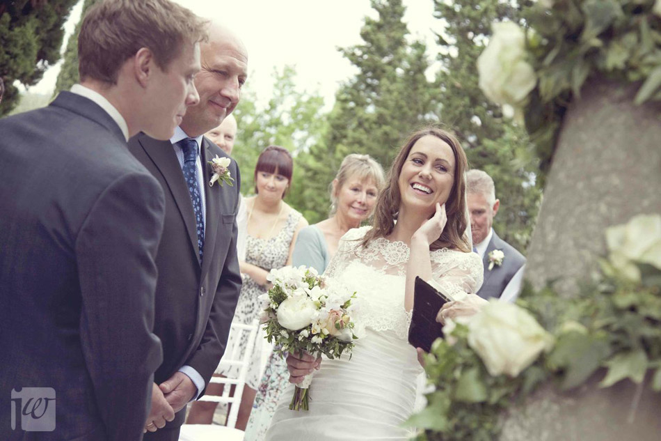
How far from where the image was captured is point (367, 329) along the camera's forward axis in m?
3.83

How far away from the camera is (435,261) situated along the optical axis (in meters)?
3.91

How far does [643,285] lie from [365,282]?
2690mm

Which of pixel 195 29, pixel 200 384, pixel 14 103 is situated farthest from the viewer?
pixel 14 103

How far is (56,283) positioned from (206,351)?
1.12m

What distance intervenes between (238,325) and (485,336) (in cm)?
445

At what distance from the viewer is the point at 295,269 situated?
3.75m

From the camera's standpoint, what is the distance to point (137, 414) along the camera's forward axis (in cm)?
238

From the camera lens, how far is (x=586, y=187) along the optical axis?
1.42 m

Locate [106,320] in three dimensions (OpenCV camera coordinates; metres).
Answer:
(-0.73, 0.32, 2.20)

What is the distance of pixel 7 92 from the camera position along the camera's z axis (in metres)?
8.56

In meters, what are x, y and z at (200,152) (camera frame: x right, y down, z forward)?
(-0.64, -0.34, 3.36)

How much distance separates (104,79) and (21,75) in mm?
7254

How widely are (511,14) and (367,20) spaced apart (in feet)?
27.8

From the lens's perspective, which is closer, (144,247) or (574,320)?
(574,320)

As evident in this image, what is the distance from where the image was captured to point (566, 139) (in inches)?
58.8

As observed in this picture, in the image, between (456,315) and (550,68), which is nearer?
(550,68)

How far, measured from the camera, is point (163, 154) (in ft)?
9.95

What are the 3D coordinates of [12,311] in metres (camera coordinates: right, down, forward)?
(-1.01, 0.29, 2.15)

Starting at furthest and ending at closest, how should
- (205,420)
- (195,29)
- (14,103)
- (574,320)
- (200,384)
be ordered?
(14,103)
(205,420)
(200,384)
(195,29)
(574,320)

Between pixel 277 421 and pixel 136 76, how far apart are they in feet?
7.39

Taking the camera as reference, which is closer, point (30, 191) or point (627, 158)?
point (627, 158)

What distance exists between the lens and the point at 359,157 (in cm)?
649
